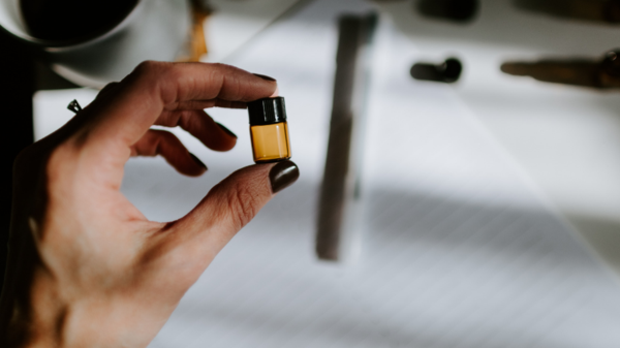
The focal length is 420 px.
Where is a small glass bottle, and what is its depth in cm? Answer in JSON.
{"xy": [269, 130], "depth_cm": 17.1}
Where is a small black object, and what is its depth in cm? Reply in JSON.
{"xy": [438, 71], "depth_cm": 24.1}
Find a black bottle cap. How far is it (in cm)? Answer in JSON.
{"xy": [267, 111], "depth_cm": 17.1}
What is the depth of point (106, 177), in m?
0.151
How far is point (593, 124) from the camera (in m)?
0.240
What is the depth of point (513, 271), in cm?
23.3
